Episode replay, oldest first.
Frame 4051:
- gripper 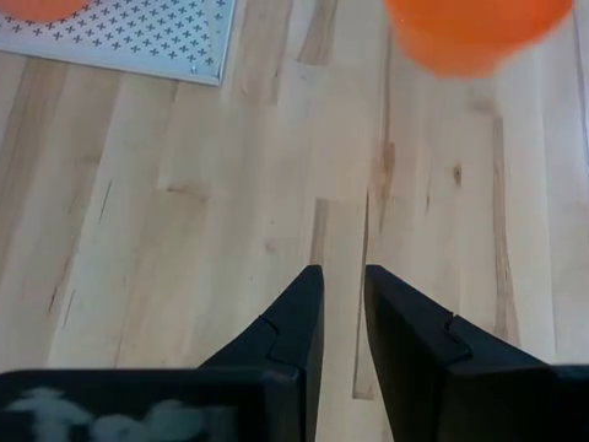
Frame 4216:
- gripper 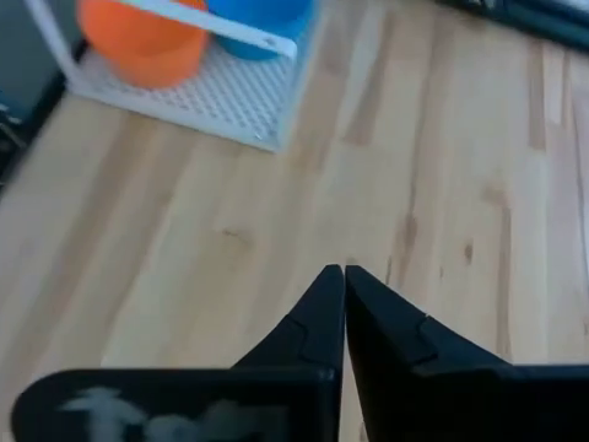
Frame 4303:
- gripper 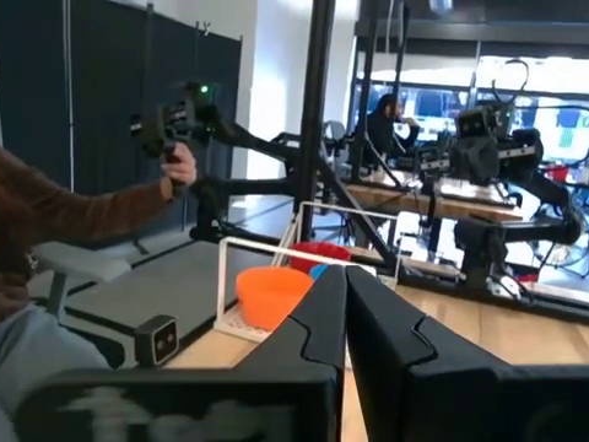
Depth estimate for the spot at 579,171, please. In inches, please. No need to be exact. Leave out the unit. 161
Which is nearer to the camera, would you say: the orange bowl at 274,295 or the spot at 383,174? orange bowl at 274,295
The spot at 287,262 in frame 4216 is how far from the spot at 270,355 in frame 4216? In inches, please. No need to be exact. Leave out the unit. 13
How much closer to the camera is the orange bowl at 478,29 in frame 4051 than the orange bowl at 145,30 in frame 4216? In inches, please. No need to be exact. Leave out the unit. 6
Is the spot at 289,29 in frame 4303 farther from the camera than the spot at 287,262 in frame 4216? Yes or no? yes
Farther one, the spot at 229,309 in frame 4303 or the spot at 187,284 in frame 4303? spot at 187,284 in frame 4303
